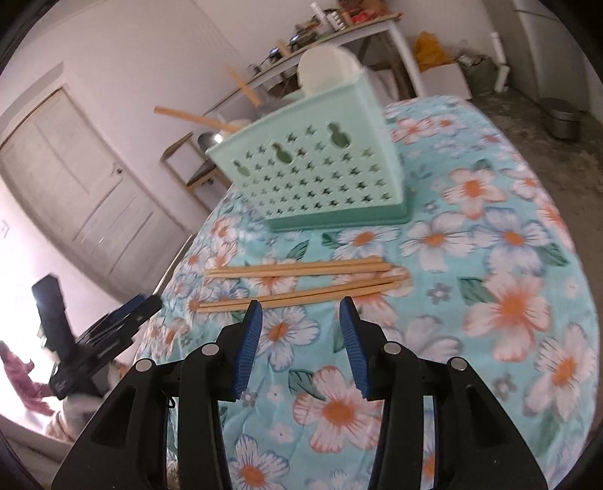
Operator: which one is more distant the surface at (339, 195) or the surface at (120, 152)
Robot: The surface at (120, 152).
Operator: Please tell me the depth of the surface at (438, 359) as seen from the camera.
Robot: 11.7 centimeters.
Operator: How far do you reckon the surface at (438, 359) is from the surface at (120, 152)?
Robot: 196.9 centimeters.
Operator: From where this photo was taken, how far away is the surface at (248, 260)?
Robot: 27.6 centimeters.
